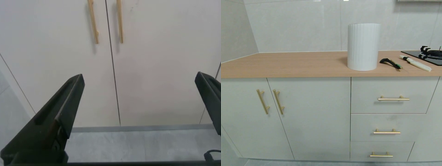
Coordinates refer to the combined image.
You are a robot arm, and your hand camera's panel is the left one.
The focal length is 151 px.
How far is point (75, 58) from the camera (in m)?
0.532
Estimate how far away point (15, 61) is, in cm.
53.3
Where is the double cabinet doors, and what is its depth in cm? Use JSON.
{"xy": [167, 55], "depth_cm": 53.2}
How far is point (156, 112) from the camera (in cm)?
70.5
